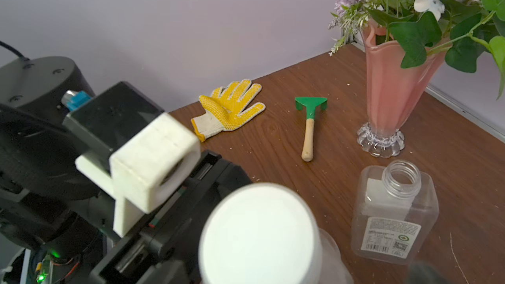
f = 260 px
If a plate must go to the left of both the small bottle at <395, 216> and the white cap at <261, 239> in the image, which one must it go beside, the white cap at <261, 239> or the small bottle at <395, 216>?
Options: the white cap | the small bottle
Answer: the white cap
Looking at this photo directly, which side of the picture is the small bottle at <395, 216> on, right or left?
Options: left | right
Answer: right
